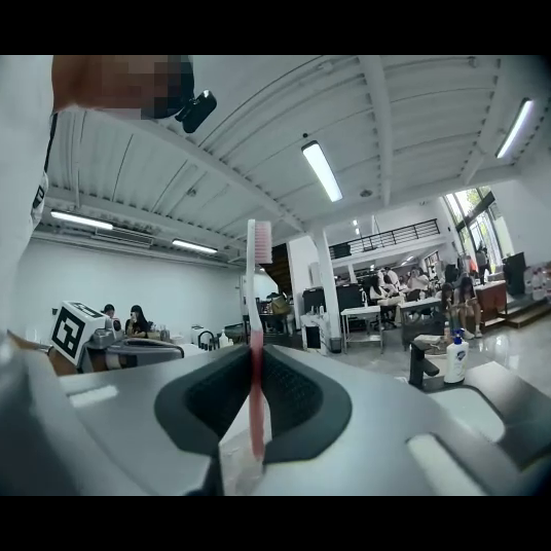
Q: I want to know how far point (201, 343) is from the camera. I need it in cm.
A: 198
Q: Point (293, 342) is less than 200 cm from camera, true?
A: no
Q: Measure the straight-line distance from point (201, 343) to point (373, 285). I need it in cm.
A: 353
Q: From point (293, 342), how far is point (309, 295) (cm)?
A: 117
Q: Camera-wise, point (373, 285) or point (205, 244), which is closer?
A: point (373, 285)
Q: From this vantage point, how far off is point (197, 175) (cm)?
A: 177
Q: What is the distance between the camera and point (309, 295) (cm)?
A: 370
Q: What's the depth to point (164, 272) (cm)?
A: 376
